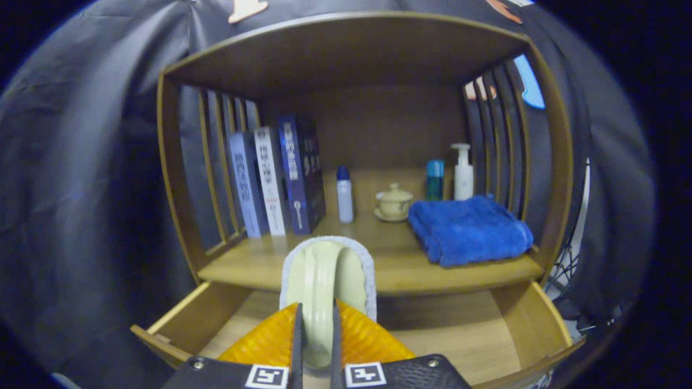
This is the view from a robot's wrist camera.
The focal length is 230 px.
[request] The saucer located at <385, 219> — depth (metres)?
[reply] about 0.502 metres
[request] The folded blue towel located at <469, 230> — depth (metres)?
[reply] about 0.300 metres
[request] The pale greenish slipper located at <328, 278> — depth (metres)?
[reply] about 0.145 metres
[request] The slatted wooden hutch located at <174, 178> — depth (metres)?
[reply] about 0.276 metres
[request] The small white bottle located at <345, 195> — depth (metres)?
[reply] about 0.505 metres
